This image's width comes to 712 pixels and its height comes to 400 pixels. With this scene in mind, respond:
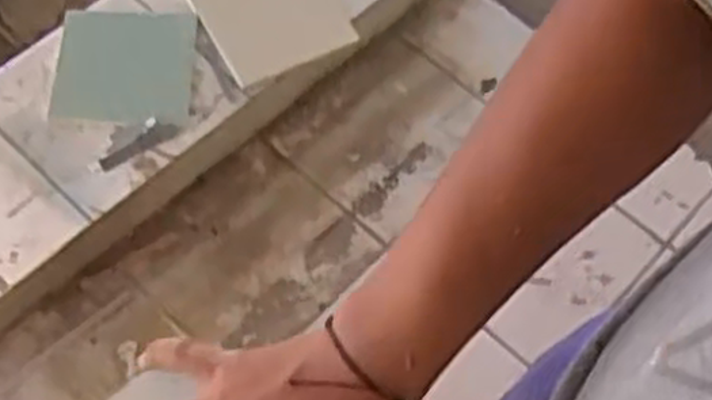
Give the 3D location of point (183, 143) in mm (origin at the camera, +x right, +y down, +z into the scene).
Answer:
(-249, -82, 1473)

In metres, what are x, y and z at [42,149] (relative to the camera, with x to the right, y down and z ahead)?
(-0.455, -0.073, 1.473)

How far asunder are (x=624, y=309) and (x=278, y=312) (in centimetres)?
107.0

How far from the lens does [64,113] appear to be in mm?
1522

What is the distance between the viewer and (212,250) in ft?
4.915

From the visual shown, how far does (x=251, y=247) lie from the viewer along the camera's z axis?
1.505 m

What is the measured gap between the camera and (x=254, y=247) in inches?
59.25

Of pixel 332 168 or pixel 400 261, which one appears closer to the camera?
pixel 400 261

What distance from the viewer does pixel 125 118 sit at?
5.075 ft

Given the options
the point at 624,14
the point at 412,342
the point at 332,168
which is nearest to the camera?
the point at 624,14

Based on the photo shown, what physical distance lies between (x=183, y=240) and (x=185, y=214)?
0.196 feet

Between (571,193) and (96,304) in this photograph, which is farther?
(96,304)

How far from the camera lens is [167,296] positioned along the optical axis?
1488mm

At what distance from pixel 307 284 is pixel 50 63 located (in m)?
0.506

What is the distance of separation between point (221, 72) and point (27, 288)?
43.4cm

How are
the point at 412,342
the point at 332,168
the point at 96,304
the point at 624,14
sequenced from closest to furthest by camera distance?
the point at 624,14 → the point at 412,342 → the point at 96,304 → the point at 332,168

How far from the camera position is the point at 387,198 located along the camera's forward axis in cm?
158.4

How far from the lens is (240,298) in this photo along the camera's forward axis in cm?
150.3

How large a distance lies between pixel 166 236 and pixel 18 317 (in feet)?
0.781

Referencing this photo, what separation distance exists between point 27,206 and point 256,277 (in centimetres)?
34.0

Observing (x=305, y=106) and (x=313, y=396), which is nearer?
(x=313, y=396)

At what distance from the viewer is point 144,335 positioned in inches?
57.73

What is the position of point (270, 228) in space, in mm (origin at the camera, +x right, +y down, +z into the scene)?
(-128, 43, 1519)
